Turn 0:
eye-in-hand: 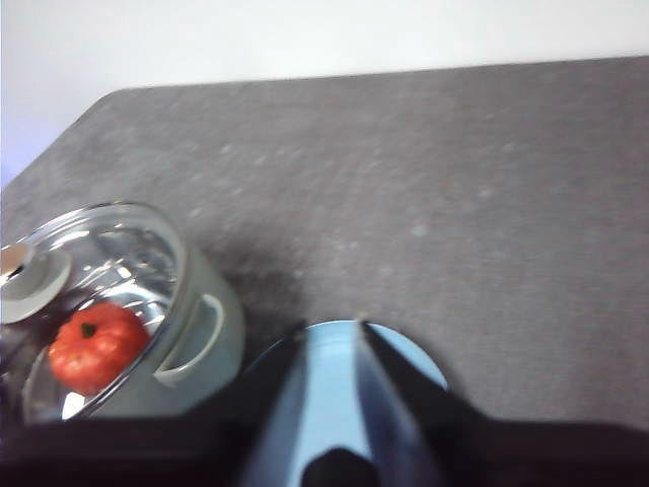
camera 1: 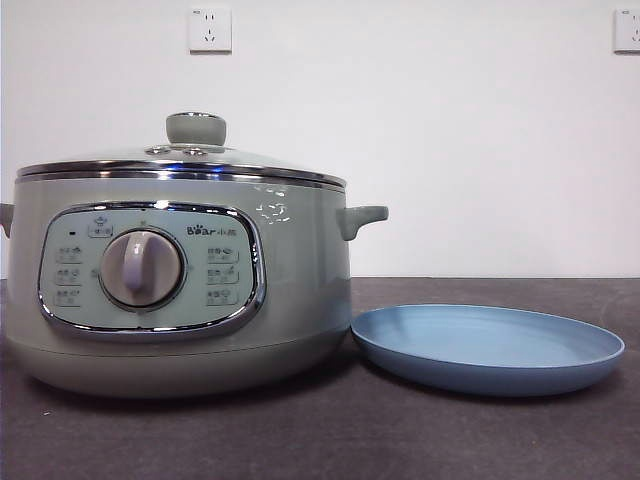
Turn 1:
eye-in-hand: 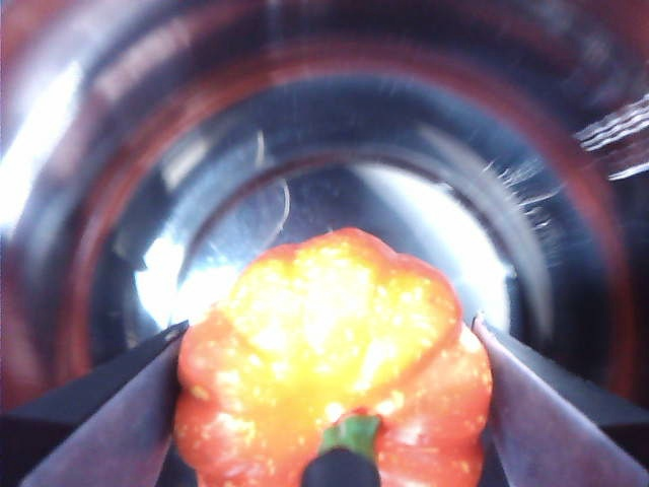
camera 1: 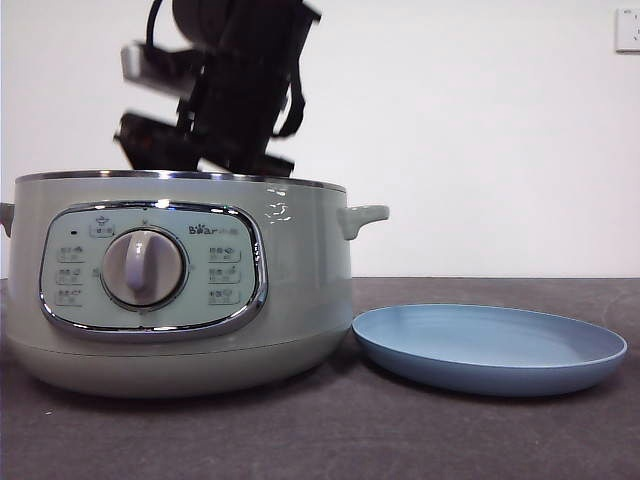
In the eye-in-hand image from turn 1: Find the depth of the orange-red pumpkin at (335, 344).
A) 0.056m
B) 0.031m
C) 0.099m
C
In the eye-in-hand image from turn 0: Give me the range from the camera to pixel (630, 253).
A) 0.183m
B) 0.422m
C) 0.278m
B
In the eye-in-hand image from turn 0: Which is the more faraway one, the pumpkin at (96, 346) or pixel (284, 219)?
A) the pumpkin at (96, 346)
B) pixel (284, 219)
B
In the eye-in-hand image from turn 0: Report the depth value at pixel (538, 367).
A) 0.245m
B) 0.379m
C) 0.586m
B
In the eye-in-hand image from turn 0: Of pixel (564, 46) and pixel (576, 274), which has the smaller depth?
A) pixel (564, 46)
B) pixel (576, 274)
B
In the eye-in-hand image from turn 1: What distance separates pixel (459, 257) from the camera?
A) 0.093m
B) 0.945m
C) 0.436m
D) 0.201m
D
